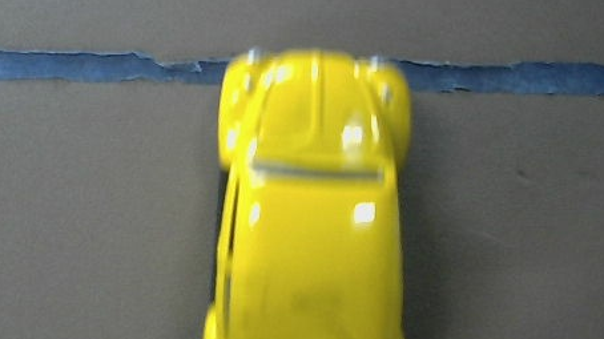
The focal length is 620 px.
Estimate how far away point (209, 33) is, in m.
0.180
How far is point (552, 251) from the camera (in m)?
0.163
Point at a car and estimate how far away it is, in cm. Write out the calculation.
Location: (310, 245)
Endpoints: (216, 246), (401, 249)
Apparent size = √((401 − 216)² + (249 − 246)²) = 185 px
Actual size ≈ 4.0 cm
Depth = focal length × actual size / apparent size = 620 × 4.0 / 185 = 13.4 cm
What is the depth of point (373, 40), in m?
0.178
